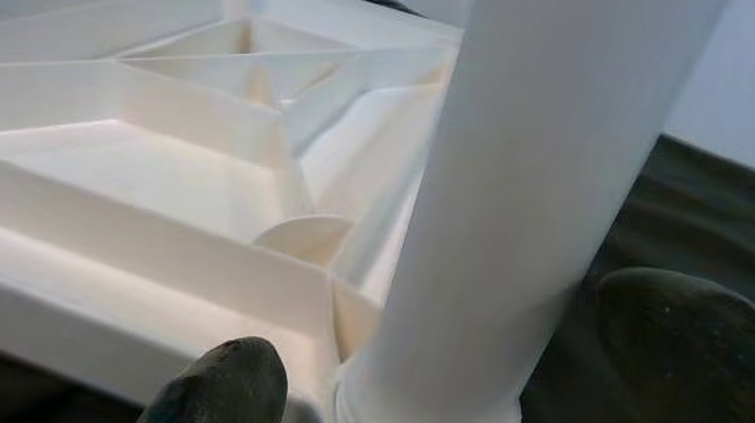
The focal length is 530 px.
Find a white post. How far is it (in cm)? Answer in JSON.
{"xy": [580, 45], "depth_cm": 6.6}
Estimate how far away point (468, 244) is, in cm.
8.4
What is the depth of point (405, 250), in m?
0.096
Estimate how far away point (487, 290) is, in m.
0.087
